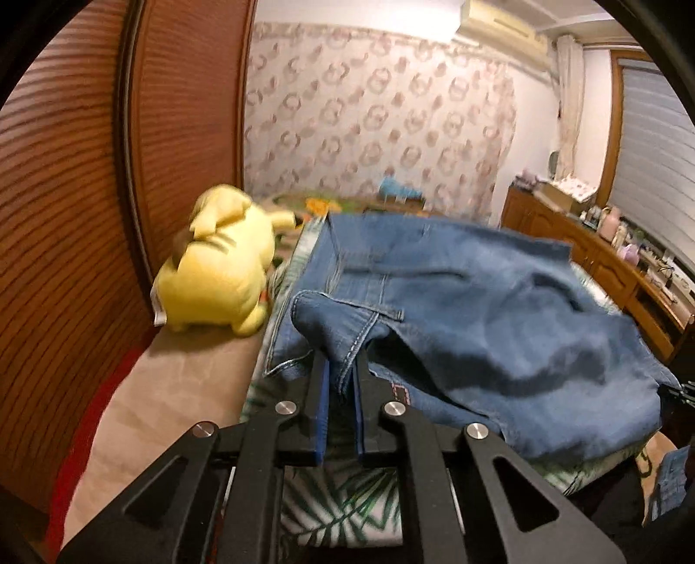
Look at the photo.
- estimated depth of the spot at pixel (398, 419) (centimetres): 7
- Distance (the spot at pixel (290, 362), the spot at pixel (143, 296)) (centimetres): 61
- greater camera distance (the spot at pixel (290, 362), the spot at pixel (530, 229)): spot at pixel (530, 229)
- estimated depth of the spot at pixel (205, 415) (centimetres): 36
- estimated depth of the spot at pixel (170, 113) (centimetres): 49
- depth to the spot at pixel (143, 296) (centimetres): 57
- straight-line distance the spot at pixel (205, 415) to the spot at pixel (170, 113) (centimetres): 72
